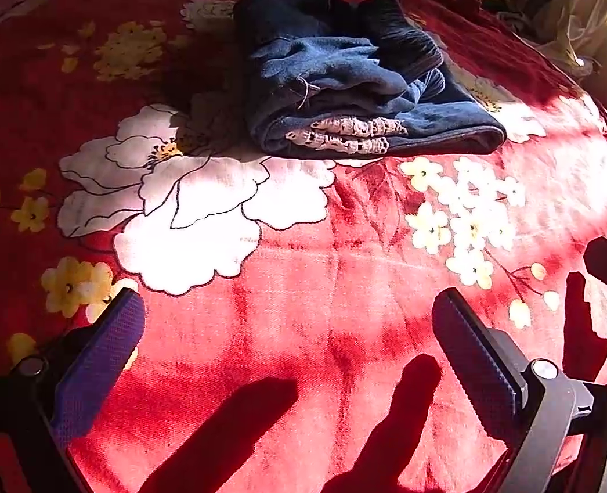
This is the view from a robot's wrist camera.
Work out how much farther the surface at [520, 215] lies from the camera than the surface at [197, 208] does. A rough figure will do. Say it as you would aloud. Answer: forty-five millimetres
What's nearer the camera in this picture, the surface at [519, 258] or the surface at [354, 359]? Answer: the surface at [354, 359]
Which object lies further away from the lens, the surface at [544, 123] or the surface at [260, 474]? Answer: the surface at [544, 123]
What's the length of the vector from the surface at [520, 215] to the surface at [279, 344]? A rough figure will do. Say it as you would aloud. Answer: one hundred seventy-seven millimetres
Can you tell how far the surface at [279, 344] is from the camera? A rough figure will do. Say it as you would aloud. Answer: one hundred forty-one millimetres
